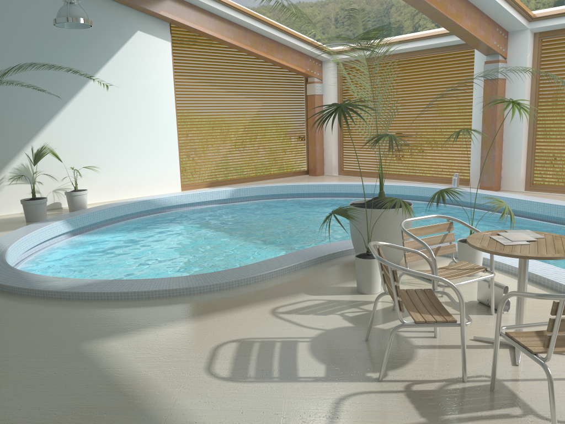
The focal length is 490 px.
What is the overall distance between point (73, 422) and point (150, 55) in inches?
355

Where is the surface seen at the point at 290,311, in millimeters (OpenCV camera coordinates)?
(65, 811, 4004)

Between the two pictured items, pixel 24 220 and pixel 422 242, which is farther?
pixel 24 220

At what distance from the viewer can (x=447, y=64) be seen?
35.7 feet

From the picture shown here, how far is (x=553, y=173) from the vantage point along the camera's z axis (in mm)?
15822

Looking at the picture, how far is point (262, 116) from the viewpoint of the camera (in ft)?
42.6

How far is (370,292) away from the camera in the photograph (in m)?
4.31

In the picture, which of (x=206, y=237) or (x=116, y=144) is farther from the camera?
(x=116, y=144)

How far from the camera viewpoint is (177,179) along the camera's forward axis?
1104cm

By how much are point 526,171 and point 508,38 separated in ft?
8.50

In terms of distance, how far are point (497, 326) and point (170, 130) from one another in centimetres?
922

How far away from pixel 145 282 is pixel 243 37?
826 cm

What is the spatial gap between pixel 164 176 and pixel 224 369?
27.0 feet

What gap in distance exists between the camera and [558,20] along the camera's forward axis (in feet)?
28.5

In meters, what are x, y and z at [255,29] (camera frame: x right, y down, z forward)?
(-0.62, -4.25, 11.40)

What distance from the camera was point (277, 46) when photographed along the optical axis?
1203 centimetres

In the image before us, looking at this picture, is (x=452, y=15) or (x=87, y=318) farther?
(x=452, y=15)

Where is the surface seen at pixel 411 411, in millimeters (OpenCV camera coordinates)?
(681, 1054, 2585)

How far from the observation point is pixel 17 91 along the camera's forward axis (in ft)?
28.7

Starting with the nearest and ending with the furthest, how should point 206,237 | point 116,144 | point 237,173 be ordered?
point 206,237
point 116,144
point 237,173

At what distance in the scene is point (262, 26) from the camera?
11.3 metres

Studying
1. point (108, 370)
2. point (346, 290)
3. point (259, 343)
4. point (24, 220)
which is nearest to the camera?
point (108, 370)

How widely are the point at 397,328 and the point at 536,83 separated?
27.3ft
